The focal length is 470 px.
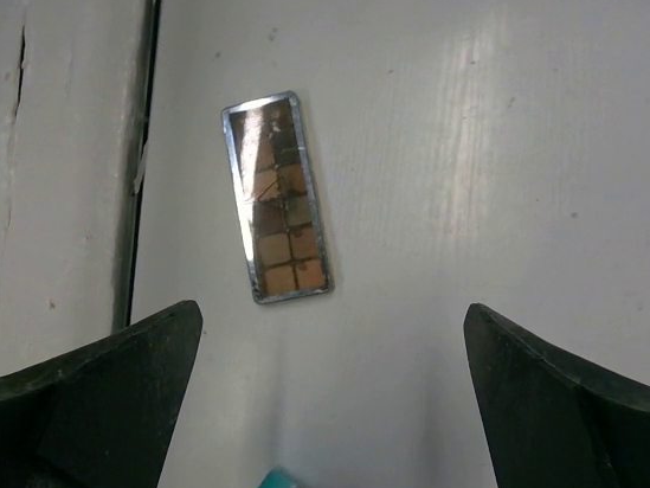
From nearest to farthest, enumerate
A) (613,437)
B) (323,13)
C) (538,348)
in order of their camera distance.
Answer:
(613,437) < (538,348) < (323,13)

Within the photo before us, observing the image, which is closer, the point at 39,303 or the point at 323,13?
the point at 323,13

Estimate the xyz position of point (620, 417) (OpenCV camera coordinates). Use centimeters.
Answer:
(4.1, 2.4, 6.1)

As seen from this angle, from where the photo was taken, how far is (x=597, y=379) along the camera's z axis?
0.269 ft

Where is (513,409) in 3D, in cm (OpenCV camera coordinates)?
(4.3, 3.7, 10.2)

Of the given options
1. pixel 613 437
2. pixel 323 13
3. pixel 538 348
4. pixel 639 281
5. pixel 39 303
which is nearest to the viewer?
pixel 613 437

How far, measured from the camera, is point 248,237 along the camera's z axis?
30.6cm

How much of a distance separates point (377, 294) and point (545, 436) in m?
0.204

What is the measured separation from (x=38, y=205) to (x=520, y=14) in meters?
0.347

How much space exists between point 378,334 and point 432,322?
3.4 centimetres

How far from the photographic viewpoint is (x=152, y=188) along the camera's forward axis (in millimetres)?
326

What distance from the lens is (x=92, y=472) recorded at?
0.091 m

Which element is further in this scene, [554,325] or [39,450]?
[554,325]

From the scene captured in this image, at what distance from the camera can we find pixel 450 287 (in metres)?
0.279

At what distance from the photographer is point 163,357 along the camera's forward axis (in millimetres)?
125

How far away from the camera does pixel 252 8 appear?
317mm

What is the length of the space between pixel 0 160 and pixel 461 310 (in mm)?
342

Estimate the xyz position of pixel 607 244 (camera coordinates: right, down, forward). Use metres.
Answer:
(0.165, 0.000, 0.261)

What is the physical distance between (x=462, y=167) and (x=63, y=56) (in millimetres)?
290

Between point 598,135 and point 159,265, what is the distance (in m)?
0.291

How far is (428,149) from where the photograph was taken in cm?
28.7

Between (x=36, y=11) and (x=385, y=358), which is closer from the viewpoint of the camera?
(x=385, y=358)

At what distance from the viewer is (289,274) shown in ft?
0.973
